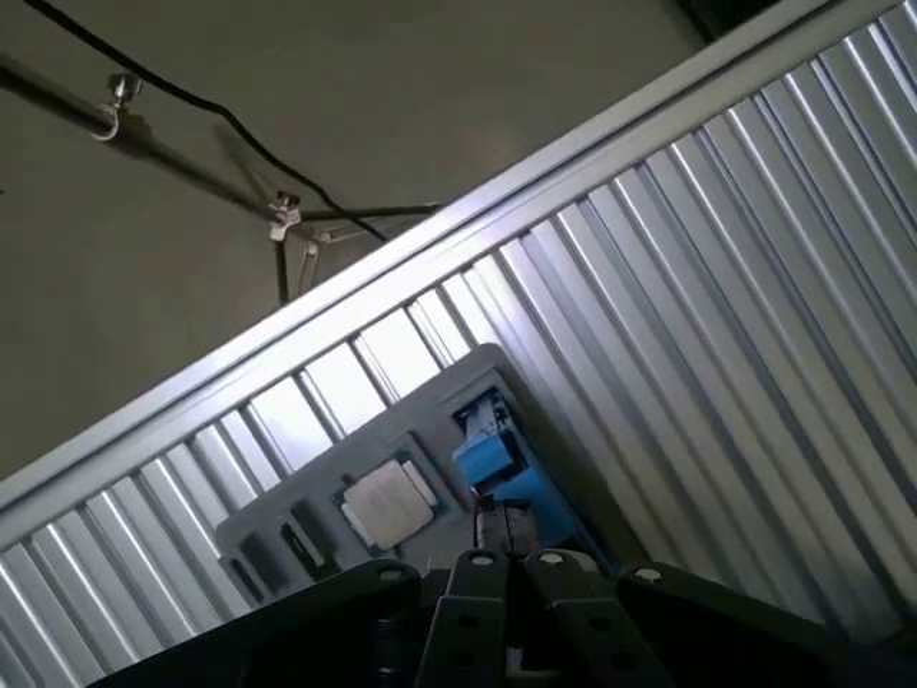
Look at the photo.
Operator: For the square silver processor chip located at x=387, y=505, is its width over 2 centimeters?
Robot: Yes.
